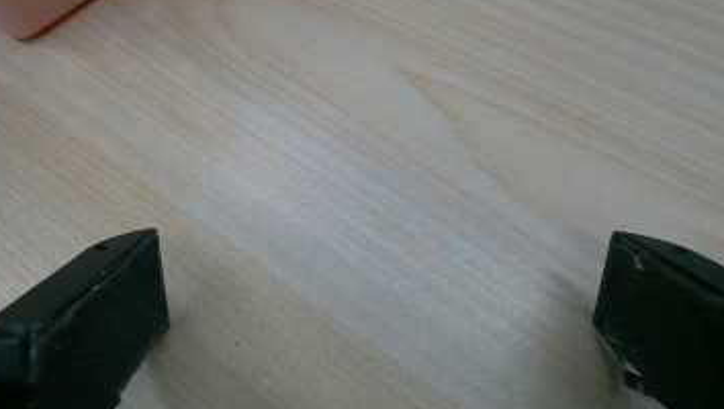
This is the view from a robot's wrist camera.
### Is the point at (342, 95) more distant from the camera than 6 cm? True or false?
true

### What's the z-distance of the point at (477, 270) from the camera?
10.6 cm from the camera.

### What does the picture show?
Two black gripper fingers are open above a light wood-grain surface, with part of a pinkish-orange object at the top left corner.

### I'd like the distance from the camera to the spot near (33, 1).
Maybe 12.8 cm.

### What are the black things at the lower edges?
gripper fingers

